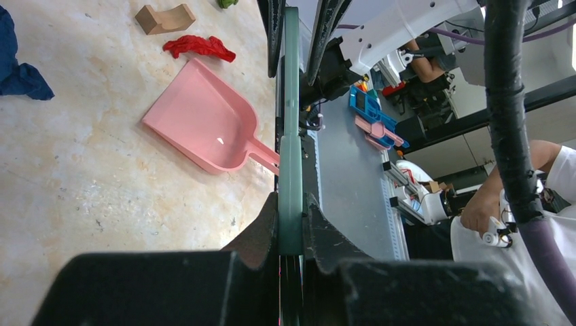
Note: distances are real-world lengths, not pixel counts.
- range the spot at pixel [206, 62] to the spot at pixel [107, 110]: 0.186 meters.
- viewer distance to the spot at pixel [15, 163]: 0.222 meters.
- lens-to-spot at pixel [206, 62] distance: 0.439 meters.
